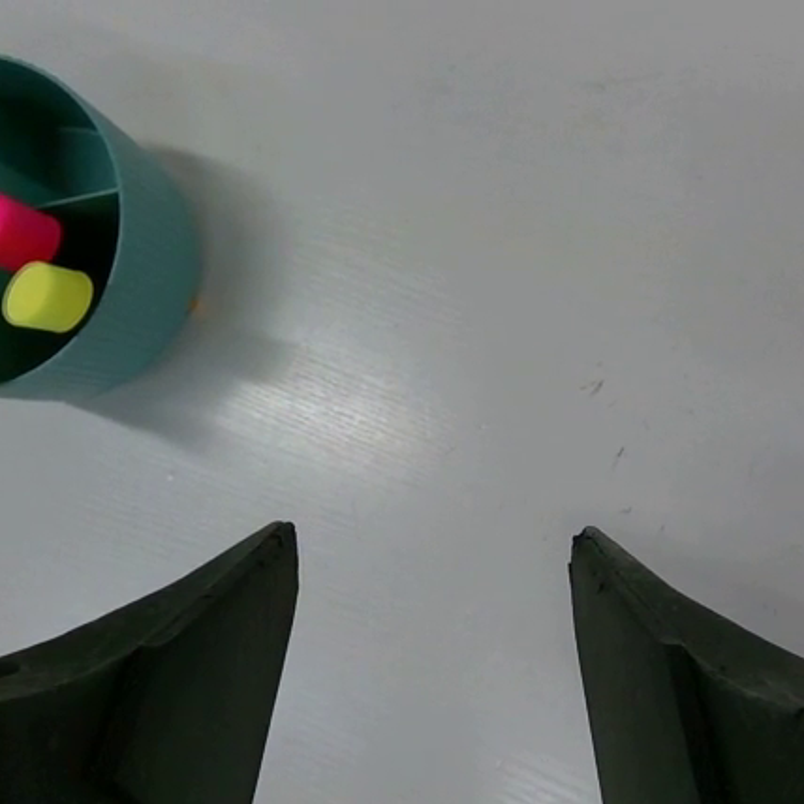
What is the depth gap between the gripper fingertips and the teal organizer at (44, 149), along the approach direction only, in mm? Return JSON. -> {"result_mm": 278}
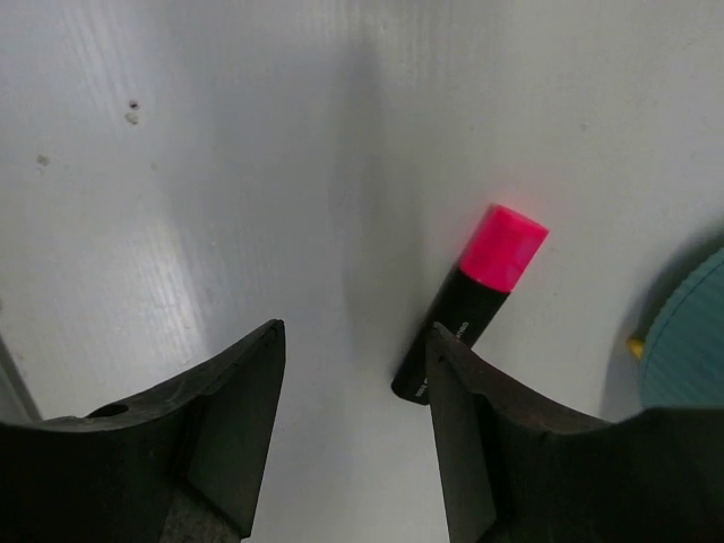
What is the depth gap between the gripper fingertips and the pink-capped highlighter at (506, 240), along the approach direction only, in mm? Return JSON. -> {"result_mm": 47}
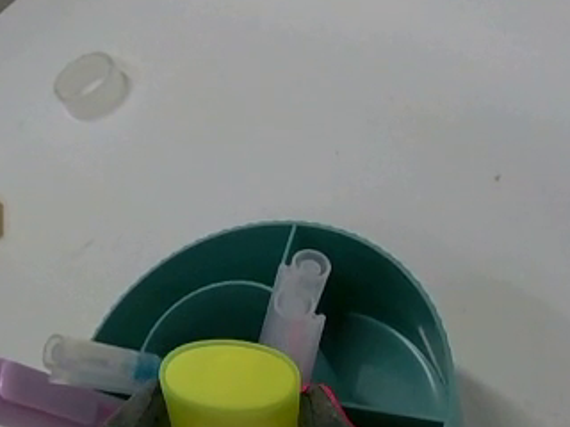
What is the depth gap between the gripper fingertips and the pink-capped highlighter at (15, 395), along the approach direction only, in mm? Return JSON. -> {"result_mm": 48}
